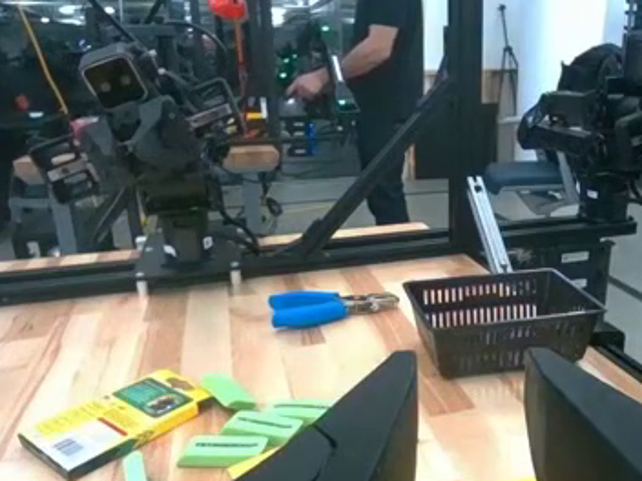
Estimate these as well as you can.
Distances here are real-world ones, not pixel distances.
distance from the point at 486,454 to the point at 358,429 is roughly 348 millimetres
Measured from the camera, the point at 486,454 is 381 millimetres away.
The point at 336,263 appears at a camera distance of 783 millimetres.
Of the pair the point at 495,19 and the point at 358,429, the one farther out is the point at 495,19.
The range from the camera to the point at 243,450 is 401 millimetres.
